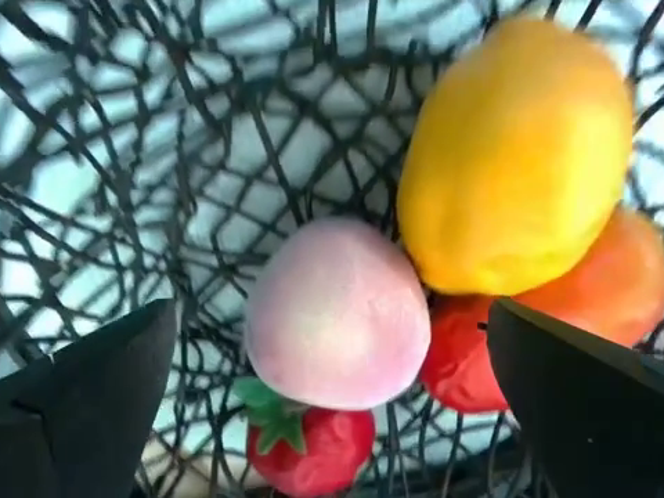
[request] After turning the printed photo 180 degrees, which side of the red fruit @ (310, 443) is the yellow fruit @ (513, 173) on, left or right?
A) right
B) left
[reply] B
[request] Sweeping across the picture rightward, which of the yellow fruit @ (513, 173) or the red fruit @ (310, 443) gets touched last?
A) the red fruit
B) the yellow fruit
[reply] B
